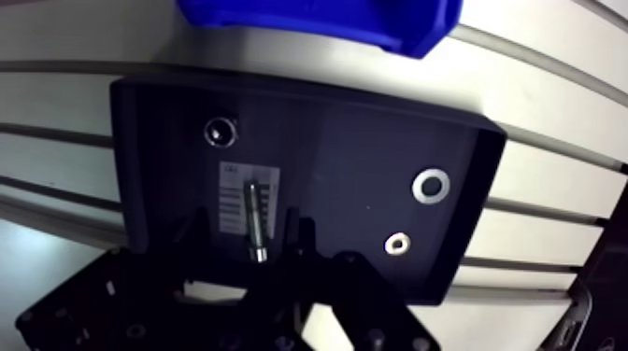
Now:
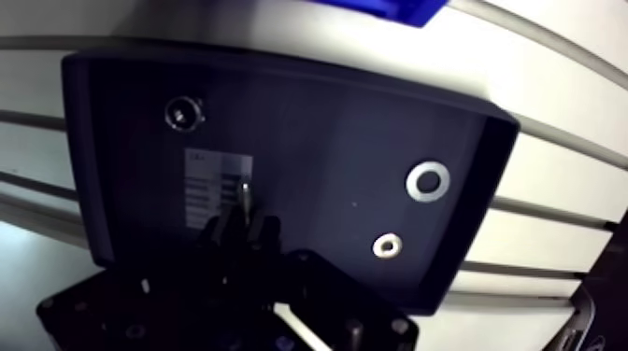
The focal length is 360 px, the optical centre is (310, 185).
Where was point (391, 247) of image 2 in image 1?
[400, 245]
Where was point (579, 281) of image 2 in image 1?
[576, 274]
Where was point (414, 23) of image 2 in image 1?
[415, 56]
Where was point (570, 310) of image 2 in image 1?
[568, 302]
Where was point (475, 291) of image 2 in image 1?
[476, 285]
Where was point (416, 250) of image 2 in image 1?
[422, 248]
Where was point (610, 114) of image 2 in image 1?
[594, 120]
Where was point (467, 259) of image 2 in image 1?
[467, 255]
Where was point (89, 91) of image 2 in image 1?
[136, 112]
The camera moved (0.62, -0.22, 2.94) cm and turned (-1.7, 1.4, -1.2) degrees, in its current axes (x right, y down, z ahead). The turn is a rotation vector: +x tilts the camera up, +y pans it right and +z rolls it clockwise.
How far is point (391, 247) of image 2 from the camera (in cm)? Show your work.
In image 1: (400, 245)
Lens distortion: small
With the camera's turn undone = (400, 245) rotated by (1.7, -1.4, 1.2) degrees = (389, 236)
Parallax in y = 236 - 247 = -11 px
Pixels from centre = 236 - 185 = 51 px
Depth = (focal length × move down - pixels from centre × move ahead) / parallax = (360 × (-0.22) - 51 × 2.94) / (-11) = (-79.2 - 149.94) / (-11) = -229.14 / (-11) = 20.8 cm
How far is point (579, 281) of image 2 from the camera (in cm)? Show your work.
In image 1: (576, 274)
Lens distortion: too large to triangulate
Estimated depth ≈ 22.7 cm
